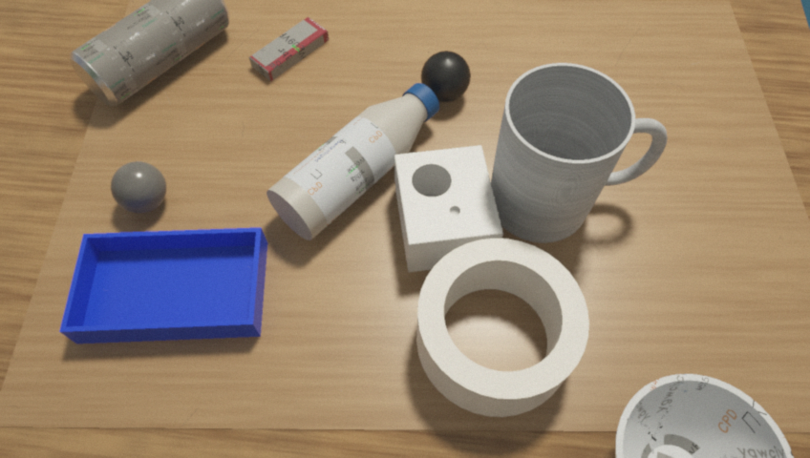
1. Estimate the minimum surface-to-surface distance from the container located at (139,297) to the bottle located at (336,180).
2 cm
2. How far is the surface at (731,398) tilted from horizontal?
74 degrees
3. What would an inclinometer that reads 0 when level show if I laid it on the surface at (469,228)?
0 degrees
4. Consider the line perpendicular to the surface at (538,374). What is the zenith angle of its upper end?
0 degrees
